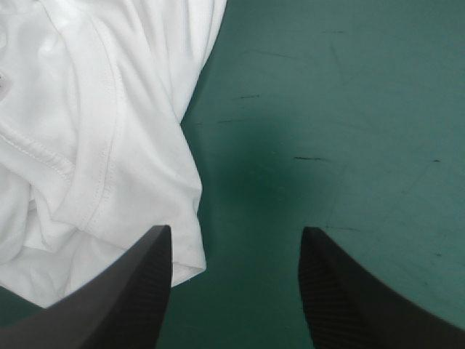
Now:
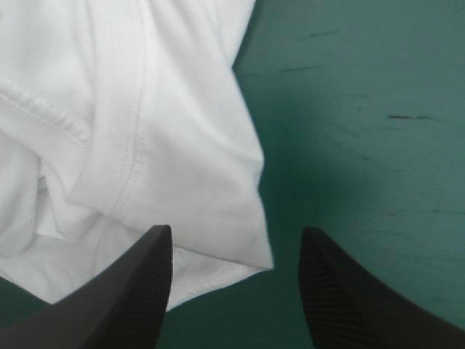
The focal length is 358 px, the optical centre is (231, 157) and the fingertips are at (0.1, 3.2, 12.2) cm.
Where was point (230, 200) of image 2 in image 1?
[175, 219]
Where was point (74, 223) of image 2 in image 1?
[56, 237]
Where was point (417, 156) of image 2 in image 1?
[314, 187]
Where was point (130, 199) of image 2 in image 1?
[100, 218]
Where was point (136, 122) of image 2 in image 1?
[108, 161]
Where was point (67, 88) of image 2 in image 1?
[57, 135]
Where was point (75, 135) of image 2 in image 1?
[60, 169]
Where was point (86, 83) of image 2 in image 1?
[71, 132]
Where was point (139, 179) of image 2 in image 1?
[107, 203]
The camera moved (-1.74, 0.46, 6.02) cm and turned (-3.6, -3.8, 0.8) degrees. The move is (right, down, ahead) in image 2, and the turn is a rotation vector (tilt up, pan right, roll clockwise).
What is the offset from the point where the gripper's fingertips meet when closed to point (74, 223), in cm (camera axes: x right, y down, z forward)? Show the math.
Match in image 1: (56, 237)
Lens distortion: small, but there's too little parallax to triangulate reliably
Depth by eye ≈ 17.3 cm
Right of the camera = (x - centre x) * depth / focal length = (74 - 231) * 17.3 / 358 = -7.6 cm
Down from the camera = (y - centre y) * depth / focal length = (223 - 157) * 17.3 / 358 = 3.2 cm
Offset = (right, down, depth) - fingertips = (-7.6, 3.2, 17.3) - (0.1, 3.2, 12.2) = (-7.7, 0.0, 5.1) cm
Is that point where the fingertips would close? no
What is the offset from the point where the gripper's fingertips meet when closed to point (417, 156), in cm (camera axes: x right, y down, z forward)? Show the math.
Match in image 1: (314, 187)
Lens distortion: small
With the camera's turn undone = (314, 187) rotated by (3.6, 3.8, -0.8) degrees = (339, 163)
Parallax in x = 339 - 417 = -78 px
Pixels from centre = 339 - 231 = 108 px
Depth = (focal length * move right - pixels from centre * move ahead) / parallax = (358 * (-1.74) - 108 * 6.02) / (-78) = (-622.92 - 650.16) / (-78) = -1273.08 / (-78) = 16.3 cm
Right of the camera = (x - centre x) * depth / focal length = (417 - 231) * 16.3 / 358 = 8.5 cm
Down from the camera = (y - centre y) * depth / focal length = (156 - 157) * 16.3 / 358 = 0.0 cm
Offset = (right, down, depth) - fingertips = (8.5, 0.0, 16.3) - (0.1, 3.2, 12.2) = (8.4, -3.2, 4.1) cm
Is that point where the fingertips would close? no
